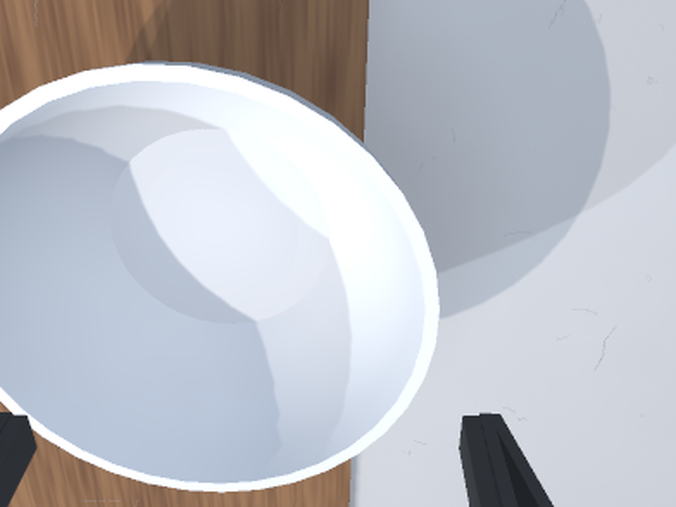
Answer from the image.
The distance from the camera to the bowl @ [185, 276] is 19.4 cm.
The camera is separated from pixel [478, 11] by 16.1 cm.
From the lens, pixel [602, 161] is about 17.7 cm away.
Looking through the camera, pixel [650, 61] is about 16.5 cm away.
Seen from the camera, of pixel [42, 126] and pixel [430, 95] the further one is pixel [430, 95].
